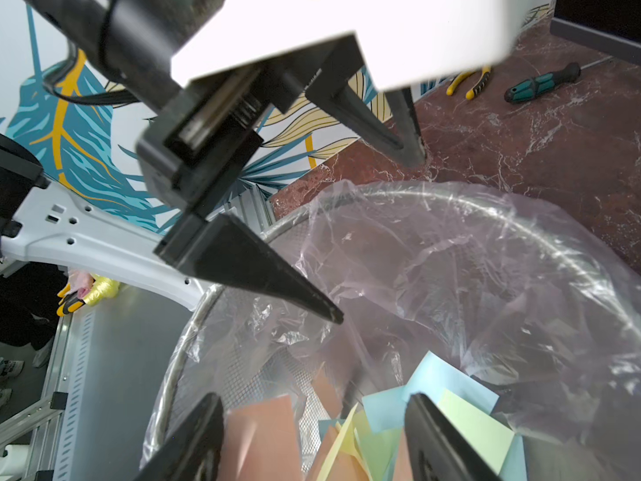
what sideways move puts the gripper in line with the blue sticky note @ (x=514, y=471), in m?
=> Right: 0.145 m.
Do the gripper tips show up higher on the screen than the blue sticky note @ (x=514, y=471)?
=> Yes.
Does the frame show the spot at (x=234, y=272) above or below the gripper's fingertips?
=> Above.
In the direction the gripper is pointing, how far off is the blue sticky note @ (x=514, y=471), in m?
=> About 0.060 m.
